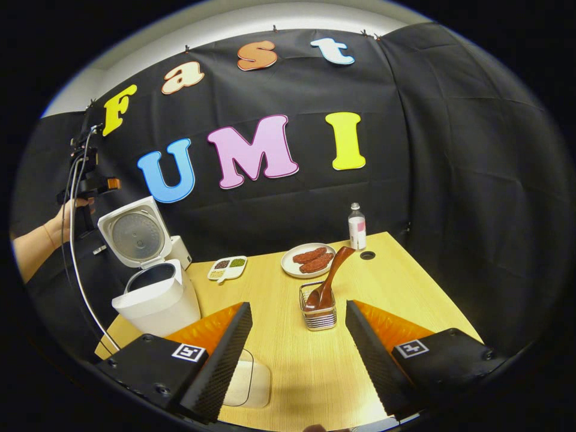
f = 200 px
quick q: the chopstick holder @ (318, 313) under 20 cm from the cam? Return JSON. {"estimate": false}
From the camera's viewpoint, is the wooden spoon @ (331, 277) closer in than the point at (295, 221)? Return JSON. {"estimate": true}
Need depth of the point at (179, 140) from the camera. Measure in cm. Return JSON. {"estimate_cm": 71.7}
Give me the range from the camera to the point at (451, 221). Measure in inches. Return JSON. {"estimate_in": 25.1}
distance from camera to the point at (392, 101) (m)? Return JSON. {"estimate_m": 0.683}
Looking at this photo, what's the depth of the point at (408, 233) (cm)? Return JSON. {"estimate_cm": 91.8}
